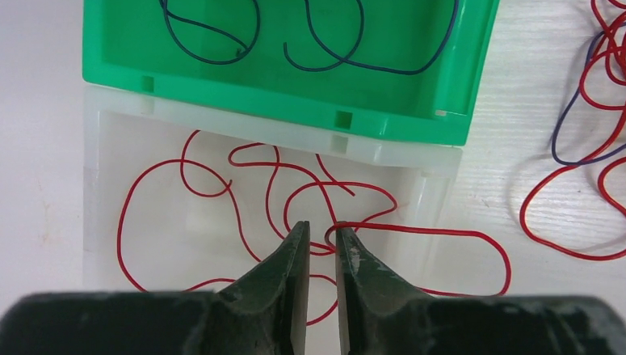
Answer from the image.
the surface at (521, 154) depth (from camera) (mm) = 196
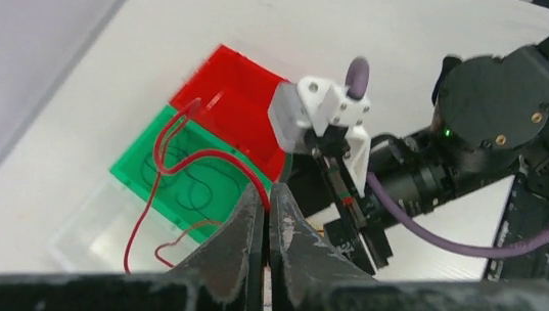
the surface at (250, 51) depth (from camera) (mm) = 726
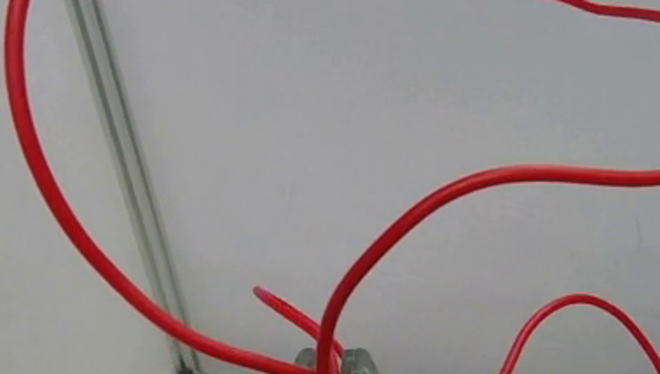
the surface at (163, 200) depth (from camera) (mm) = 999
